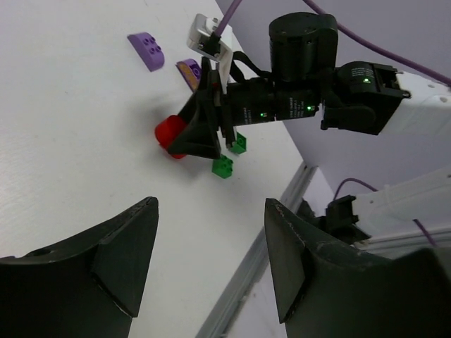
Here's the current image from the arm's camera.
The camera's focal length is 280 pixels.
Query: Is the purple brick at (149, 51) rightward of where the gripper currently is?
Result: no
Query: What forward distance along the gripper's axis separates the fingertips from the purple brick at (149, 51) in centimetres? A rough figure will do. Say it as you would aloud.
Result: thirty-four centimetres
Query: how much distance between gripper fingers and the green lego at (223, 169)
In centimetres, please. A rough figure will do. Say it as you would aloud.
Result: thirty-three centimetres
